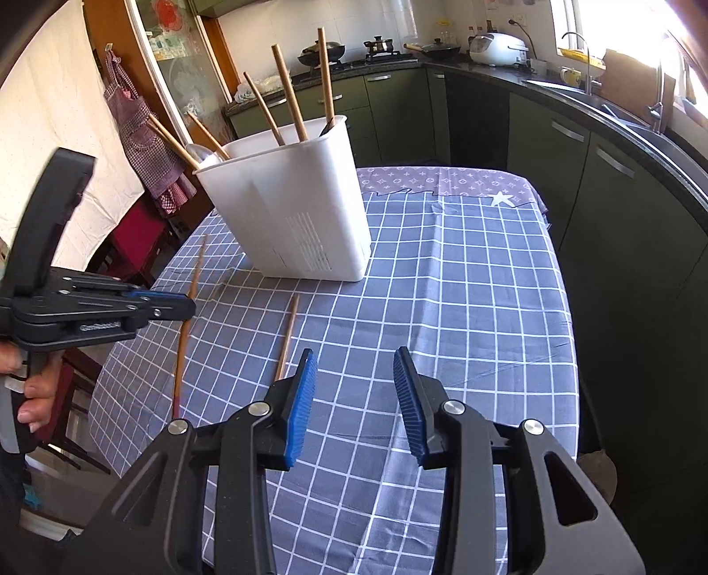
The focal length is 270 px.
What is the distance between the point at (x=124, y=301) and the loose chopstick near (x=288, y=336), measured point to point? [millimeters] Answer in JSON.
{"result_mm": 158}
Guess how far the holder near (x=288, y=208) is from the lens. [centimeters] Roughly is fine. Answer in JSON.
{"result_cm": 22}
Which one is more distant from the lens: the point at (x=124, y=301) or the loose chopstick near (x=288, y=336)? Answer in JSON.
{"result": "loose chopstick near (x=288, y=336)"}
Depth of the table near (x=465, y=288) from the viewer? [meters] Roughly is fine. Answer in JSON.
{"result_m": 0.25}
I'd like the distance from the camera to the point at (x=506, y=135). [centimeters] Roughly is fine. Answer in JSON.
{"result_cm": 78}
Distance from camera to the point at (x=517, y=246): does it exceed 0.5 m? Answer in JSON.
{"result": false}
